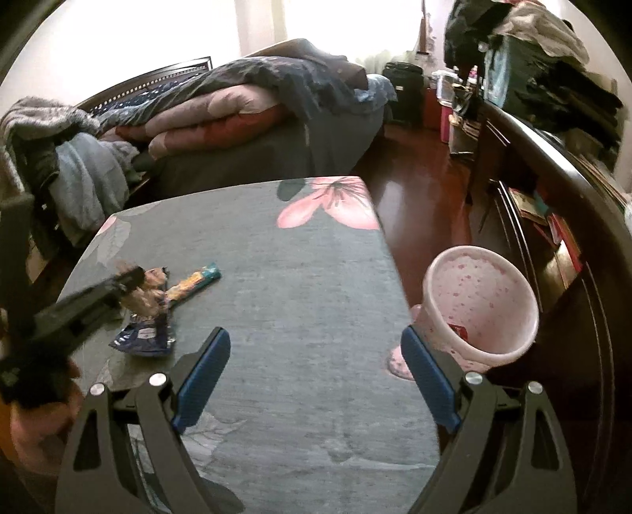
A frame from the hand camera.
Guess how far the spot at pixel 474,276 is from the lens. I need it in metres. Answer in a sentence. Answer: The range from the camera to the spot at pixel 474,276 is 0.410 m.
please estimate depth for the spot at pixel 261,333
I need it in metres. Answer in a sentence. Answer: The camera depth at the spot at pixel 261,333 is 0.212 m.
Need depth of the pink bin seen at 479,304 from the camera. I need it in metres. Answer in a sentence. Answer: The pink bin seen at 479,304 sits 0.432 m from the camera.
